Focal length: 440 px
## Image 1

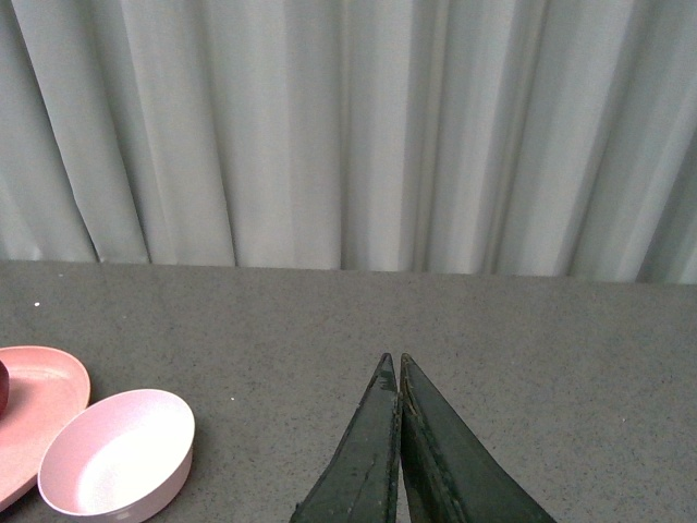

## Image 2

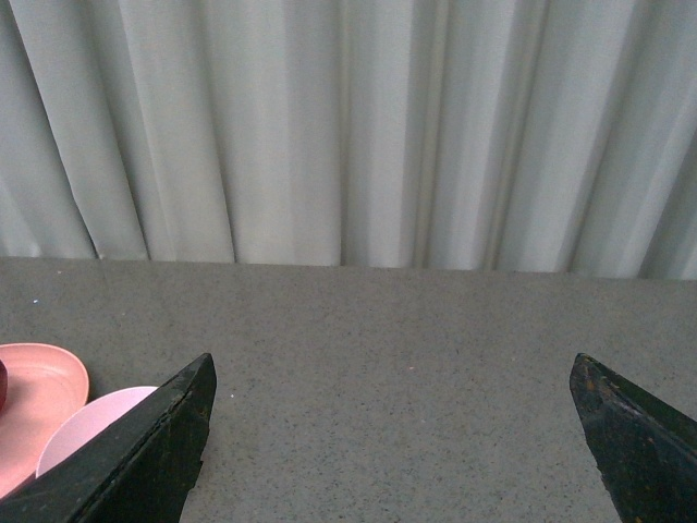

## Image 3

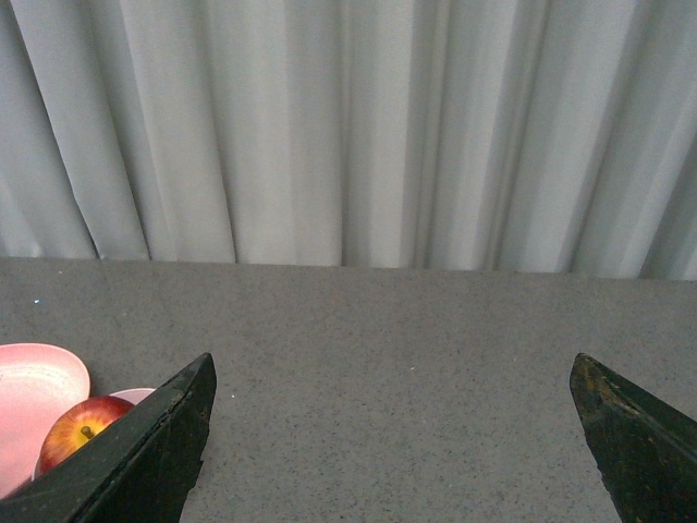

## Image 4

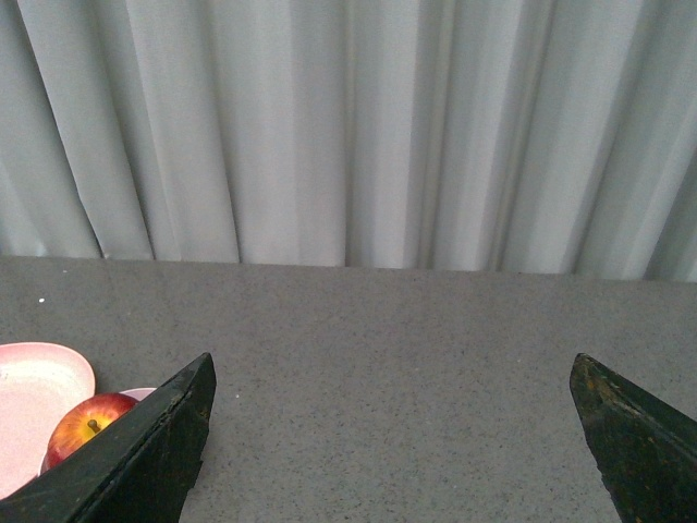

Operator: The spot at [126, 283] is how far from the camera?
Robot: 64.7 cm.
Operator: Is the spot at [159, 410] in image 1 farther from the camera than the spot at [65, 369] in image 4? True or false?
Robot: False.
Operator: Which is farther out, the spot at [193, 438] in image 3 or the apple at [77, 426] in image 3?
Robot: The apple at [77, 426] in image 3.
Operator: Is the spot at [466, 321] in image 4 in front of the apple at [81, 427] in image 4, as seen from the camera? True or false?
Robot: False.
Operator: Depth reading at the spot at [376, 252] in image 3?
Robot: 70.7 cm.
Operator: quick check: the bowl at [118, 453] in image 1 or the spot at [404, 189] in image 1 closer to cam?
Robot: The bowl at [118, 453] in image 1.
